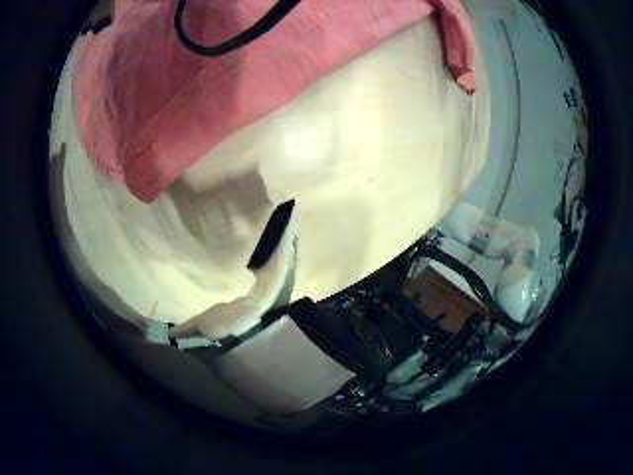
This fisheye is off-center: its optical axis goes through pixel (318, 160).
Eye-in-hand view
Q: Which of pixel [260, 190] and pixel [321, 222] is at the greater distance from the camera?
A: pixel [321, 222]
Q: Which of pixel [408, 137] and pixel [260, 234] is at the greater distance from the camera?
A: pixel [408, 137]
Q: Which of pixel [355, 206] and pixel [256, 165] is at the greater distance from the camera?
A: pixel [355, 206]
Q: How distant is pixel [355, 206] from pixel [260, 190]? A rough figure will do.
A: roughly 0.08 metres
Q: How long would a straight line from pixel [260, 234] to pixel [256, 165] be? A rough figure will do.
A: roughly 0.05 metres
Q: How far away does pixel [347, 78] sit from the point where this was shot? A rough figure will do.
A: roughly 0.09 metres
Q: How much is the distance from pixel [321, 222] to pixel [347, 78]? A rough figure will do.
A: roughly 0.11 metres
